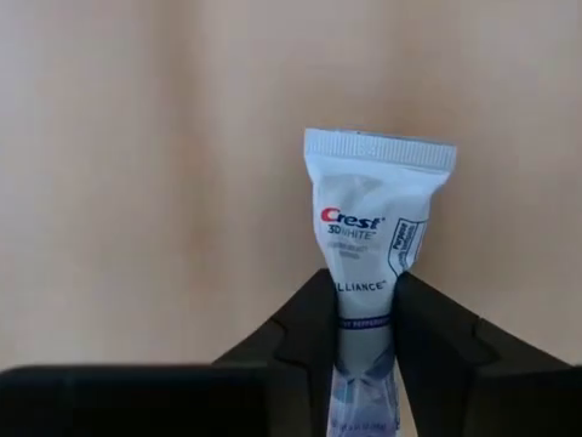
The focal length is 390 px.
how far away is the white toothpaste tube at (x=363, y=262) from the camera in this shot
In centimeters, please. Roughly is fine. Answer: 9 centimeters
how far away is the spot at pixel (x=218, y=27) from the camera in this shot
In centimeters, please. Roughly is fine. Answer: 10 centimeters
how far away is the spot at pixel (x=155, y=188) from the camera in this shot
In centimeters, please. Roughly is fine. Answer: 12 centimeters
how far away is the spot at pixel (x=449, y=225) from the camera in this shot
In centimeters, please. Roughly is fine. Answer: 11 centimeters
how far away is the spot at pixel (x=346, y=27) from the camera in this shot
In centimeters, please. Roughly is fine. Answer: 10 centimeters
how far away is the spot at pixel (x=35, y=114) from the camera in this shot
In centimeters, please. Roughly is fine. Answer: 11 centimeters
